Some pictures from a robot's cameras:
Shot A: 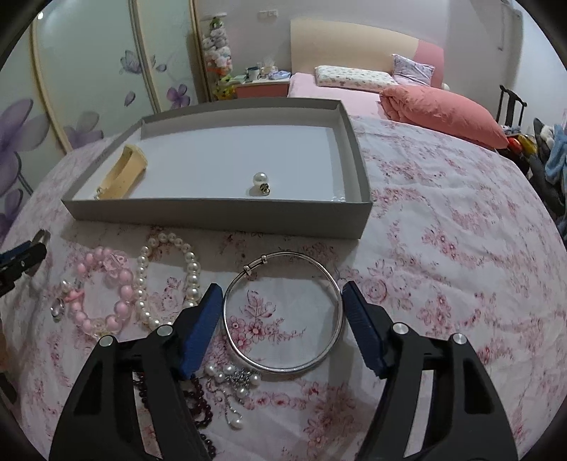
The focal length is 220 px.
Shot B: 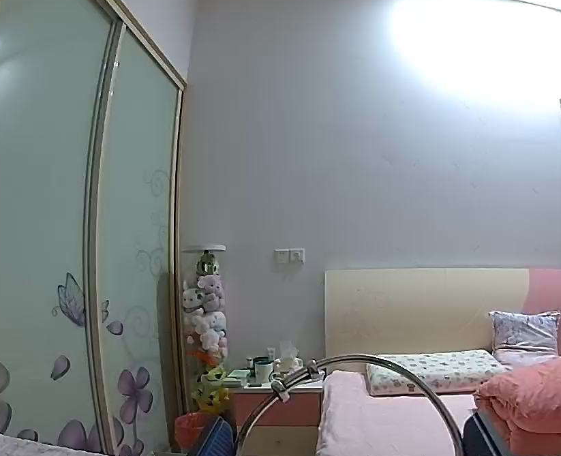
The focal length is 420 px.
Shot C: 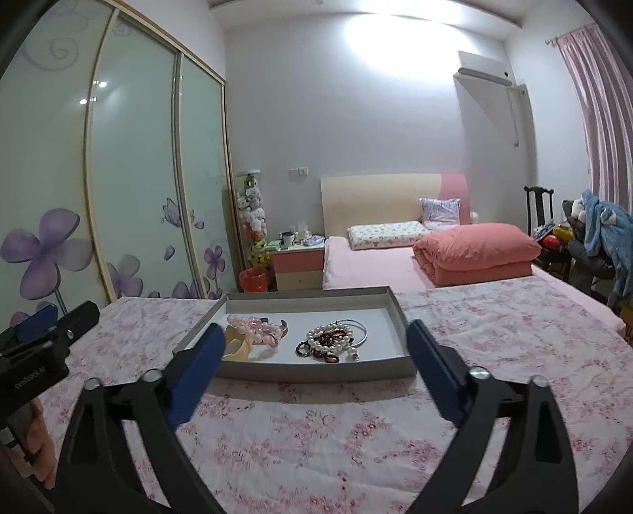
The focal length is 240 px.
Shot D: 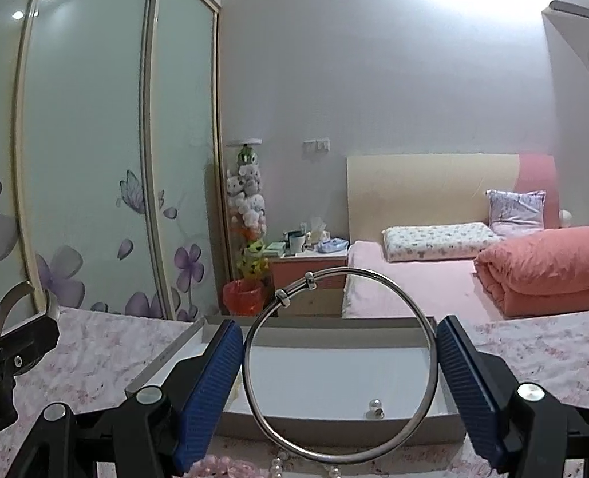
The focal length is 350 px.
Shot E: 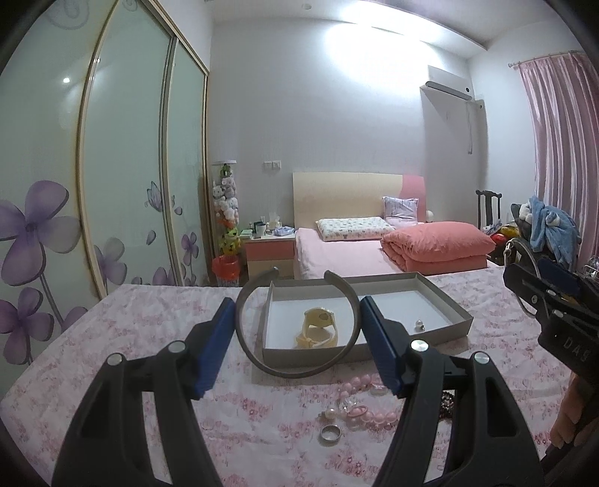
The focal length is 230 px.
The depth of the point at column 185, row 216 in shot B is 249.9 cm.
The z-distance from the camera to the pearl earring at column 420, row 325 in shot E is 31.9 cm.
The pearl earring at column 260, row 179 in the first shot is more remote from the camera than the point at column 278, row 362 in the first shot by 7.6 cm.
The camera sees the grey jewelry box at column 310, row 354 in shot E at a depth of 26.1 cm.
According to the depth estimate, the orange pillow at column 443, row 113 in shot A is 69.7 cm from the camera.
